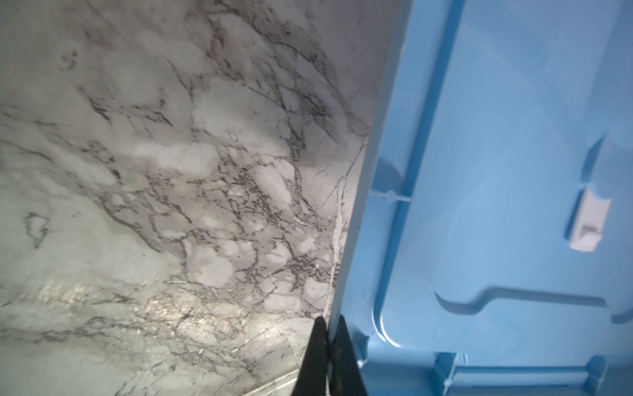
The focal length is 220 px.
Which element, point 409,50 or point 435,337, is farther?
point 435,337

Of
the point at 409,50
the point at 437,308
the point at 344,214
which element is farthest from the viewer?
the point at 344,214

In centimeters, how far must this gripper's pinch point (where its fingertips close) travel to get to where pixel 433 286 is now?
5.0

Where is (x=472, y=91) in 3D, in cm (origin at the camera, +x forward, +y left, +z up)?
(7.7, -5.1, 3.6)

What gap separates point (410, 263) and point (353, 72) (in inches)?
5.27

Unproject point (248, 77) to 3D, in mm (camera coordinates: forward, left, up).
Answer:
(132, 47, 70)

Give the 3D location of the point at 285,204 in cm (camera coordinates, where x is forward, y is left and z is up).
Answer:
(16.1, 3.0, -0.1)

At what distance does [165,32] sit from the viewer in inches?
4.34

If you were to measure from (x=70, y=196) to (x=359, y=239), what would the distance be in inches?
5.57

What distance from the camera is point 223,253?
0.490 ft

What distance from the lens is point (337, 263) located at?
198 mm

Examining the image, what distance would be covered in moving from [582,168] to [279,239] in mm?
166

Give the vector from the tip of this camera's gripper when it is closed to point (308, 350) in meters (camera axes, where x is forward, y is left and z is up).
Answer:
(-0.021, 0.005, 0.005)

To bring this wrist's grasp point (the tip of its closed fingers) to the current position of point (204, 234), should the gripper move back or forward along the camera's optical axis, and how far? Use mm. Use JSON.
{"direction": "forward", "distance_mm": 47}

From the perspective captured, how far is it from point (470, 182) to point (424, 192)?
0.065 ft

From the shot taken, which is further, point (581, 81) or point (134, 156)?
point (134, 156)

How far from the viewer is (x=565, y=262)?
0.108 meters

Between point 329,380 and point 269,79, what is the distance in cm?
14.5

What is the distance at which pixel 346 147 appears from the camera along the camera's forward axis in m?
0.174

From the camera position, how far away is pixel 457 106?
0.078 meters

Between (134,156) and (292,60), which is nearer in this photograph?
(134,156)

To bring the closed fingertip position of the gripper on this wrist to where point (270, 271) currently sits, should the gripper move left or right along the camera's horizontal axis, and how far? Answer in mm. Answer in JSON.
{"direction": "left", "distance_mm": 42}

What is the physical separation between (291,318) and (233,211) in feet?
0.336

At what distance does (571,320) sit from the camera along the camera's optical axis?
0.119m

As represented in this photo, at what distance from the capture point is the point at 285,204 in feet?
0.528

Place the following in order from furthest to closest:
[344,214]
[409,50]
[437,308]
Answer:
1. [344,214]
2. [437,308]
3. [409,50]

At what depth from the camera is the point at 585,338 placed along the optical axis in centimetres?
12.5
